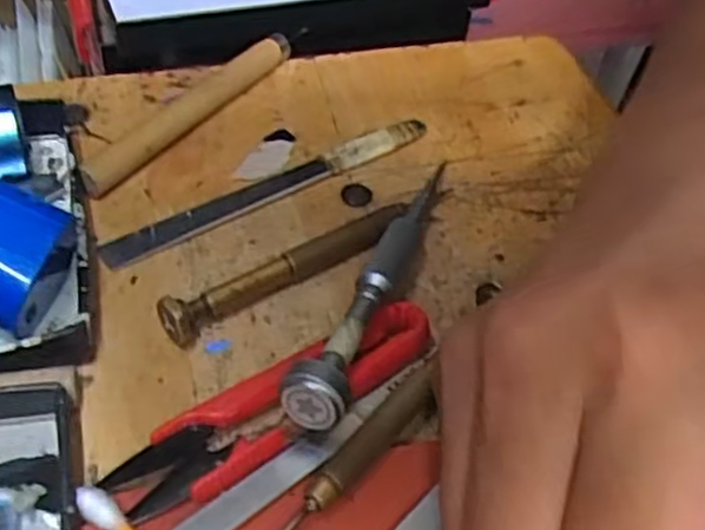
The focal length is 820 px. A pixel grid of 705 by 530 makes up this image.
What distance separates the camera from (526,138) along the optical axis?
31.3 centimetres

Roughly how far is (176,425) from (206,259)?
65 mm

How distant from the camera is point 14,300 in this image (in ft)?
0.672

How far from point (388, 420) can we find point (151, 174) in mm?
125

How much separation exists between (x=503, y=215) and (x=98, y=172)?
5.40 inches

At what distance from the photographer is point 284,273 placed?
248mm

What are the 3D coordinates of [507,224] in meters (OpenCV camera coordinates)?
(0.053, -0.014, 0.282)

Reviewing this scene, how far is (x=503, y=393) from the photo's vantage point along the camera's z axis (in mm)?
155

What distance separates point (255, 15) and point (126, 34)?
2.13 inches

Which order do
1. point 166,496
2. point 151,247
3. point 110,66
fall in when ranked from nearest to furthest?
point 166,496, point 151,247, point 110,66

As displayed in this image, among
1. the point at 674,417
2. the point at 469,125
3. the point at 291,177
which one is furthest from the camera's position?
the point at 469,125

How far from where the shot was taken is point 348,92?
323 millimetres

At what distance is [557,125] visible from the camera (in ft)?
1.055

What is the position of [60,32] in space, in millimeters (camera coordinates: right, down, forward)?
(-170, -136, 476)

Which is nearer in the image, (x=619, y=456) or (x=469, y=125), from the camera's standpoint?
(x=619, y=456)

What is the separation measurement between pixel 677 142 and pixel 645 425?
0.293 ft

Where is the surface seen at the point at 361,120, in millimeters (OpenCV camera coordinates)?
(3, -54, 312)

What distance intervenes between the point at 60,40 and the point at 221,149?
9.23 inches

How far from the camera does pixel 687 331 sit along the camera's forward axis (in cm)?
13.7

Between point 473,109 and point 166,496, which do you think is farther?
point 473,109

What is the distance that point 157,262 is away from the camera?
255 mm

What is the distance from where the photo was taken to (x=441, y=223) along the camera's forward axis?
27.9 cm

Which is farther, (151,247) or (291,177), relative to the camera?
(291,177)
